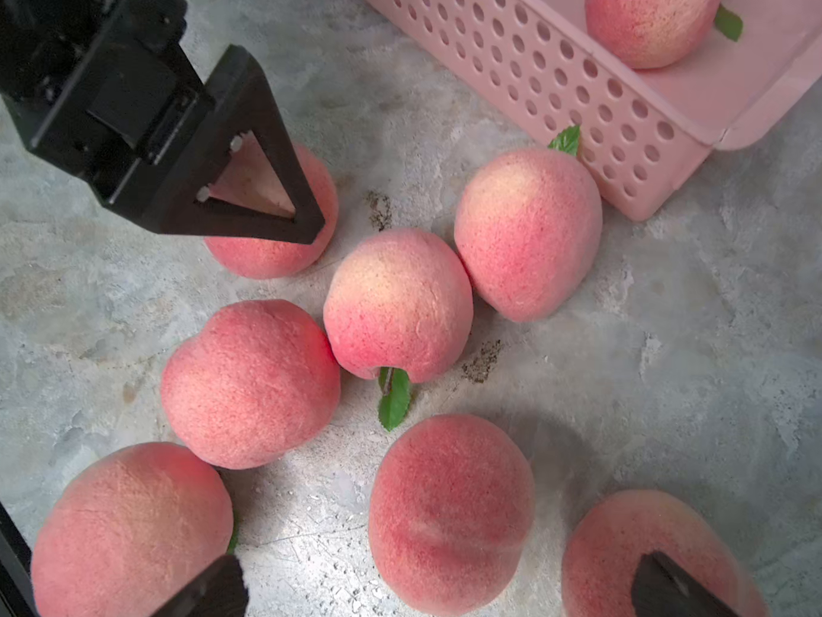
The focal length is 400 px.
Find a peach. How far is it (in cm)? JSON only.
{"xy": [250, 379], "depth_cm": 17.2}
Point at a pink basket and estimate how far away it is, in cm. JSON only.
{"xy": [653, 118], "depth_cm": 17.3}
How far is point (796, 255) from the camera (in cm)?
22.7
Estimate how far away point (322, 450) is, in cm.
23.1
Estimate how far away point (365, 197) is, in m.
0.262
